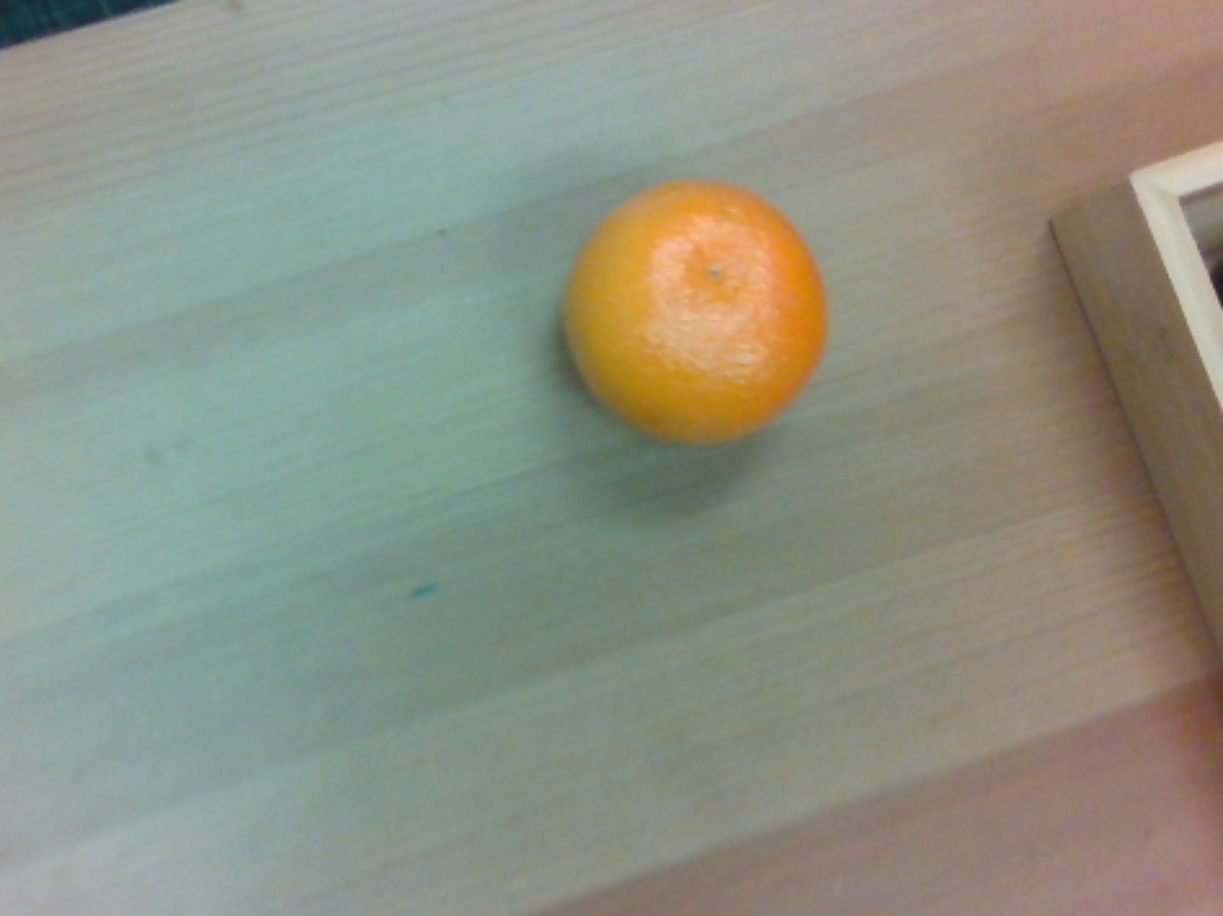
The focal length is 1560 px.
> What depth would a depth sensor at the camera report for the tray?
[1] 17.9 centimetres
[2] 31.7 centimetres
[2]
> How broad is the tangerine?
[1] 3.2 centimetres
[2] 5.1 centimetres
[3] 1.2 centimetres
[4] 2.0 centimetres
[2]
